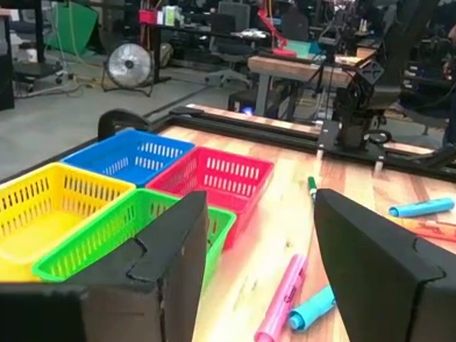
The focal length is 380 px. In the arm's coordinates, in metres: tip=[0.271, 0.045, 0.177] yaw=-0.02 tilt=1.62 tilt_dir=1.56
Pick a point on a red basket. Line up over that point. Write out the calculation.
Red basket: pixel (229, 175)
Going straight down, the gripper lands: below the picture
Error right in the picture ≈ -0.004 m
Error up in the picture ≈ 0.392 m
Picture right, in the arm's axes = (cos(yaw), sin(yaw)) = (cos(-0.02), sin(-0.02)) = (1.000, -0.020)
Picture up, in the arm's axes = (-sin(yaw), cos(yaw)) = (0.020, 1.000)
Move = error right × picture right + error up × picture up = -0.004 × (1.000, -0.020) + 0.392 × (0.020, 1.000) = (0.004, 0.392) m
New position = tip + move = (0.271, 0.045) + (0.004, 0.392) = (0.275, 0.437) m
Distance to move = √(0.004² + 0.392²) = 0.392 m
Lined up to begin with (within 0.02 m)? 0.392 ≥ 0.02, so no
